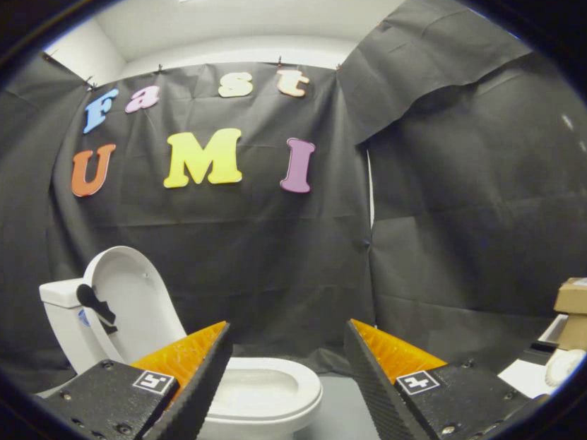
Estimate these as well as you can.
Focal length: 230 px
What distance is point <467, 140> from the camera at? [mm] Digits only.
531

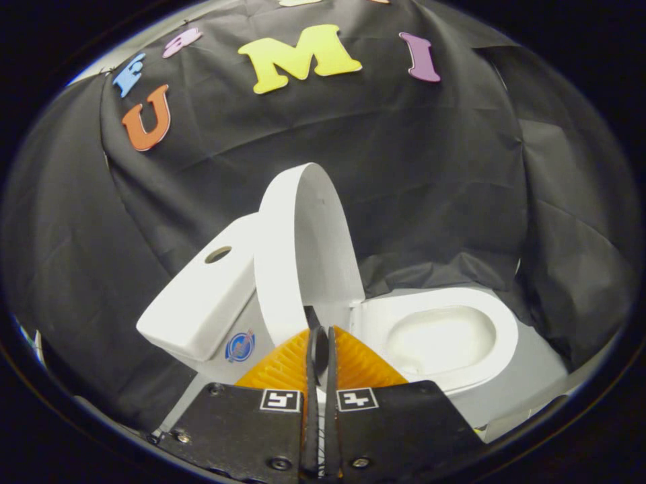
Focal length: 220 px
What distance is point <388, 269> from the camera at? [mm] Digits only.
1140

